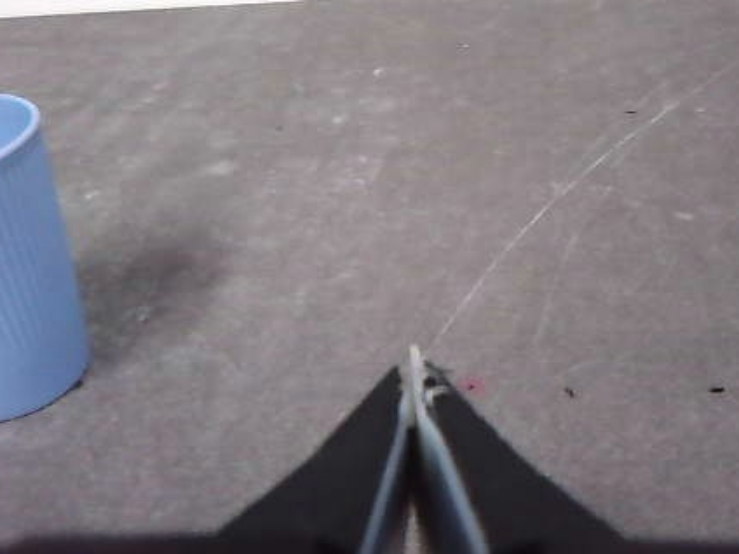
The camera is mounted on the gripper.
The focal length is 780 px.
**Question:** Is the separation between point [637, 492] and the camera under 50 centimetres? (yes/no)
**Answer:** Yes

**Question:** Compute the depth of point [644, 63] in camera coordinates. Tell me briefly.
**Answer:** Looks like 52.9 centimetres.

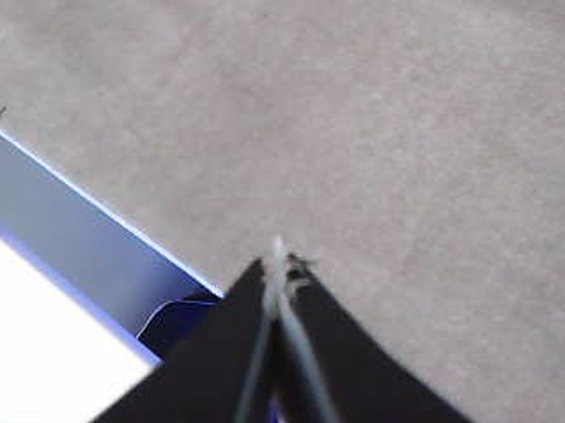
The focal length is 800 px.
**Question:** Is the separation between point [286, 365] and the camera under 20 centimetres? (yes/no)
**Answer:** Yes

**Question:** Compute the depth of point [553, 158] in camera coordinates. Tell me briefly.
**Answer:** Looks like 32.8 centimetres.

